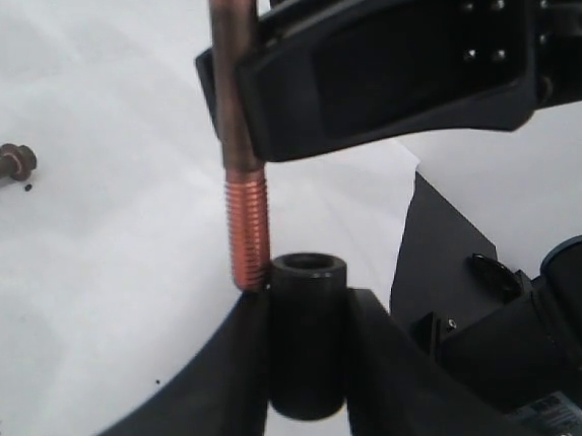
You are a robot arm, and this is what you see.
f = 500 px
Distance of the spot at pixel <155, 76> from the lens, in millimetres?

400 millimetres

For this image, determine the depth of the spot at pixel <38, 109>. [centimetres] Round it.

30 centimetres

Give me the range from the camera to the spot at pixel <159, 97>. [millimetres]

386 millimetres

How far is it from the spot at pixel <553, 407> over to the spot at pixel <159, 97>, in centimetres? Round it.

36 centimetres

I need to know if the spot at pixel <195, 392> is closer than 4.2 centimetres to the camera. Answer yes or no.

no

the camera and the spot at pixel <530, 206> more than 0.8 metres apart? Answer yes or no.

no

